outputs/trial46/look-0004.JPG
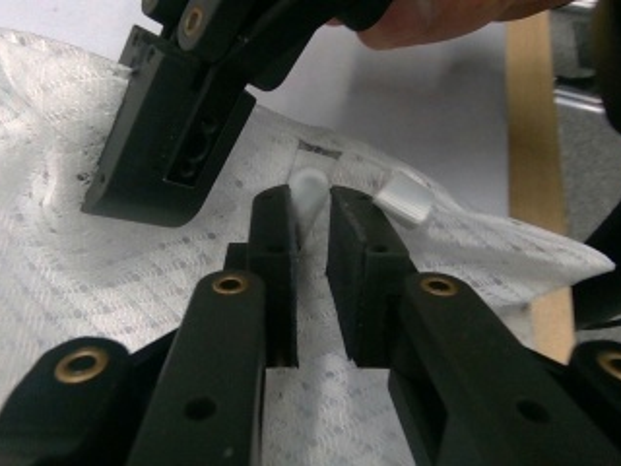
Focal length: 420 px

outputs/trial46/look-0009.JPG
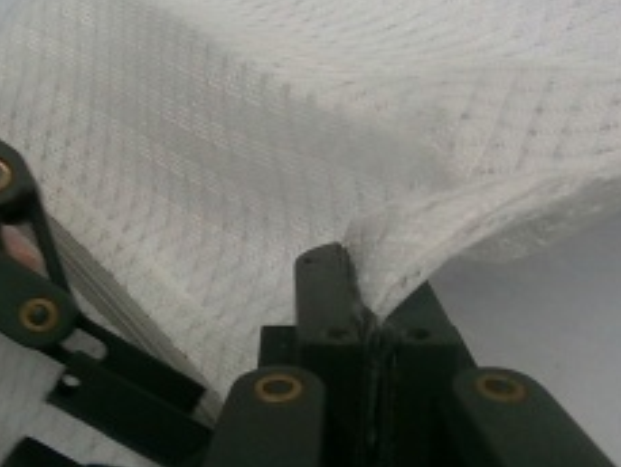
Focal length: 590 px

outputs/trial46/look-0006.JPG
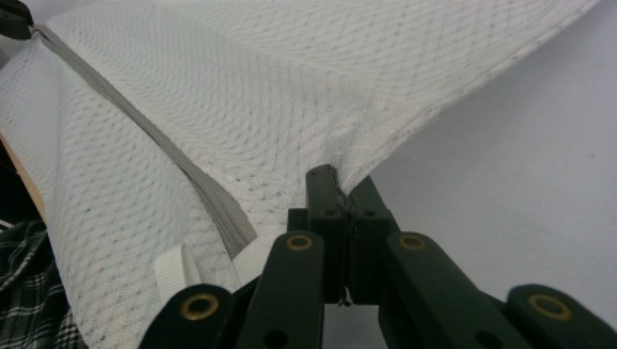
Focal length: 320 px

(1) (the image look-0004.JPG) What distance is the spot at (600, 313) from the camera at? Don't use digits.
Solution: Three hundred eleven millimetres
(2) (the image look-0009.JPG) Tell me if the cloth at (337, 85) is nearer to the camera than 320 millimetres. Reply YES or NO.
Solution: YES
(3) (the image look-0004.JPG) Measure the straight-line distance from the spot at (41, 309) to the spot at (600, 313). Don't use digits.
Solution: Three hundred forty-five millimetres
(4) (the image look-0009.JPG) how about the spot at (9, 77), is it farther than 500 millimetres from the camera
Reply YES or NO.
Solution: NO
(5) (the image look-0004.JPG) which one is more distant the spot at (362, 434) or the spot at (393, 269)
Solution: The spot at (362, 434)
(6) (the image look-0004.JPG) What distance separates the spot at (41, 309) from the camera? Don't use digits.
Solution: One hundred thirteen millimetres
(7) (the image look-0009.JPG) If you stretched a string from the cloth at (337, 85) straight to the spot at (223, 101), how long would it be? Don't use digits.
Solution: Thirty-three millimetres
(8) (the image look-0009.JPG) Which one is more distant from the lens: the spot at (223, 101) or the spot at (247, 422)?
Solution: The spot at (223, 101)
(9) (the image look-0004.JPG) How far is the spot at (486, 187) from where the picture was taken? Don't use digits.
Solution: One hundred fifty-seven millimetres
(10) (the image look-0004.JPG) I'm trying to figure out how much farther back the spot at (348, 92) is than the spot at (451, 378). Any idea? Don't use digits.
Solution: One hundred thirteen millimetres
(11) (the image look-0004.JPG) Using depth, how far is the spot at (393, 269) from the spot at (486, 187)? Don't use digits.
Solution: Ninety-three millimetres
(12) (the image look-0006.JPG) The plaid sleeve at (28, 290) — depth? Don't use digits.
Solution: Two hundred sixty-one millimetres
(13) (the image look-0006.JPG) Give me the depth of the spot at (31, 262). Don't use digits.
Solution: Two hundred seventy-nine millimetres
